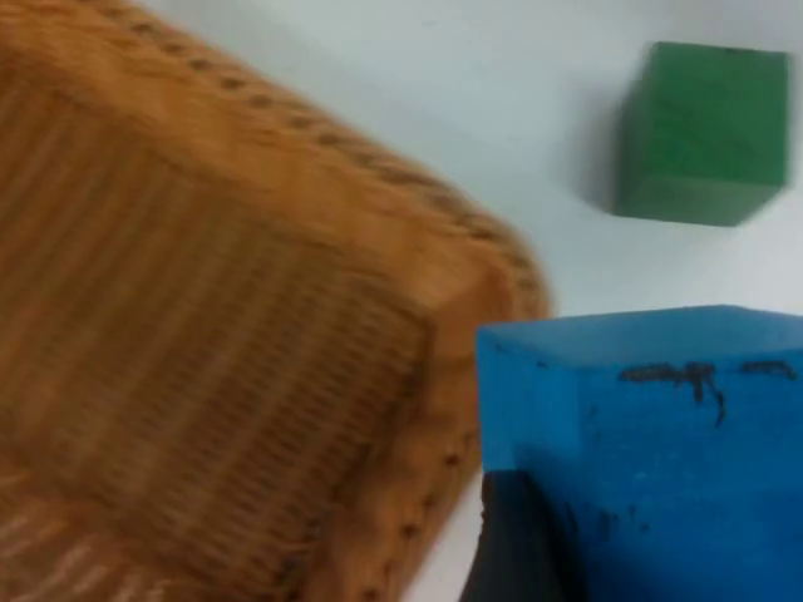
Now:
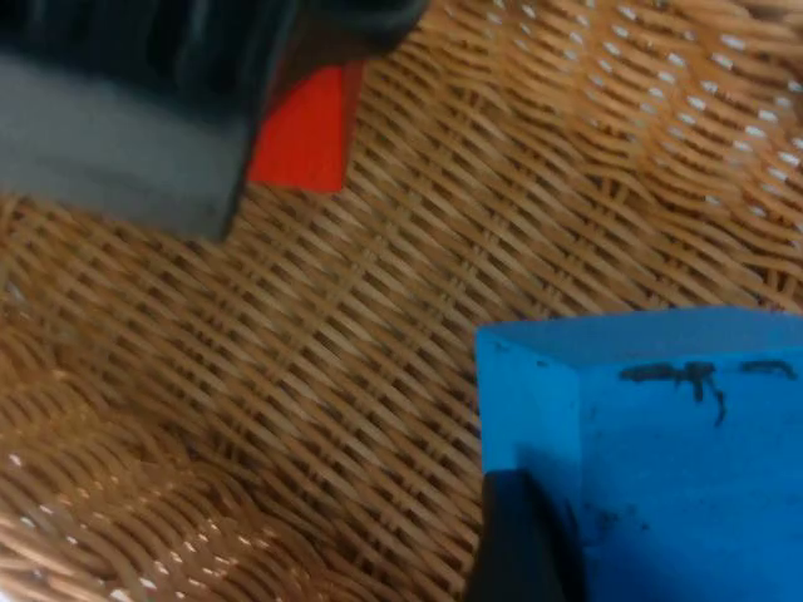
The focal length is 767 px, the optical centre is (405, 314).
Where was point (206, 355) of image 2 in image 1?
out of view
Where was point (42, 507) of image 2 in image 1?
out of view
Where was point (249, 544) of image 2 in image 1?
out of view
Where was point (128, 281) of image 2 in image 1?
out of view
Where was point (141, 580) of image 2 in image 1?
out of view
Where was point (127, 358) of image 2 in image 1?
out of view
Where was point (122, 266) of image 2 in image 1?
out of view
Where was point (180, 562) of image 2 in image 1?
out of view
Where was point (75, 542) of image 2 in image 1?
out of view
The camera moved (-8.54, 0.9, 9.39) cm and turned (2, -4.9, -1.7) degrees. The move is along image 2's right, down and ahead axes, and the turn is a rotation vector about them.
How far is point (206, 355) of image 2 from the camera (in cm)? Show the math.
Match in image 1: out of view, so can't triangulate
Estimated depth ≈ 21.8 cm
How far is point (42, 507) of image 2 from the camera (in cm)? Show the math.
Match in image 1: out of view, so can't triangulate
Estimated depth ≈ 16.8 cm
